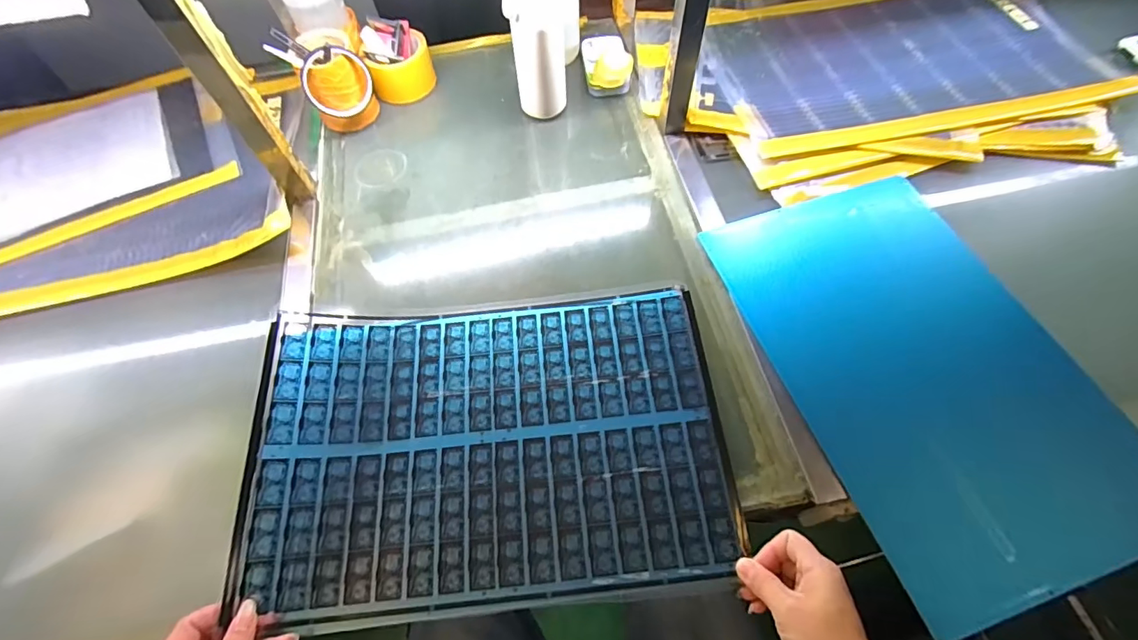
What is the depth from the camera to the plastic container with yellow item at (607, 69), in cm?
73.3
